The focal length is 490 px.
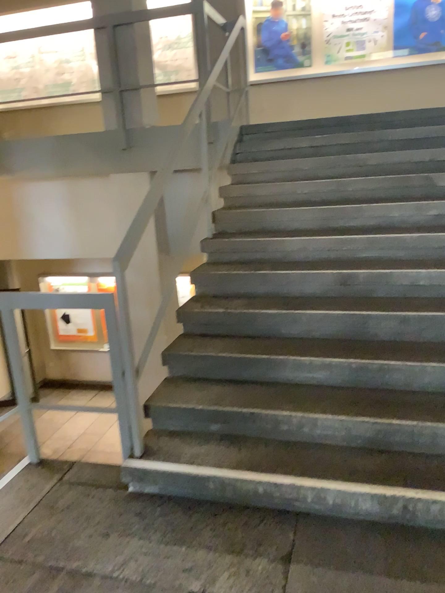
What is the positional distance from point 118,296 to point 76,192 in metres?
3.03

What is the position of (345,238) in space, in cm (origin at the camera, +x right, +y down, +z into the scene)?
(82, -34, 327)

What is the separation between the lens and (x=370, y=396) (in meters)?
2.36

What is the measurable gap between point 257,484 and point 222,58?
148 inches

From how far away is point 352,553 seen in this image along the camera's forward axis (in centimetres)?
187

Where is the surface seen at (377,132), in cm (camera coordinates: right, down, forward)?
(126, -127, 396)

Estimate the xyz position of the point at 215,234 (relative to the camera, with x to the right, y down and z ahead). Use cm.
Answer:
(-4, -41, 362)

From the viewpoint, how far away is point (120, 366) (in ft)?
7.62

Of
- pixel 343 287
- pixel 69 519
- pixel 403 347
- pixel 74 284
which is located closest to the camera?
pixel 69 519

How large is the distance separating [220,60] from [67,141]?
5.16 ft

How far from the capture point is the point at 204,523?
2.07 m

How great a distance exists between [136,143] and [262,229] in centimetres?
159

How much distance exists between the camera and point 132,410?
7.79 ft

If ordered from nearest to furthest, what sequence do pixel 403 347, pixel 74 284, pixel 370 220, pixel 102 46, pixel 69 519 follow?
pixel 69 519, pixel 74 284, pixel 403 347, pixel 370 220, pixel 102 46

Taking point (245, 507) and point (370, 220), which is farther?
point (370, 220)

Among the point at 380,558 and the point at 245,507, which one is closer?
the point at 380,558

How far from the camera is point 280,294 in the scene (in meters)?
2.96

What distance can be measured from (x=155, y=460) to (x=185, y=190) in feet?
8.85

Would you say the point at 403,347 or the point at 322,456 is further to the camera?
the point at 403,347

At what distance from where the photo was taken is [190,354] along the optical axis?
2.75m

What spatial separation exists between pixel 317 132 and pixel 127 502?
3.25 m

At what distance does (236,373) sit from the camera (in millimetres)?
2635

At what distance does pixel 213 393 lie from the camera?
253cm
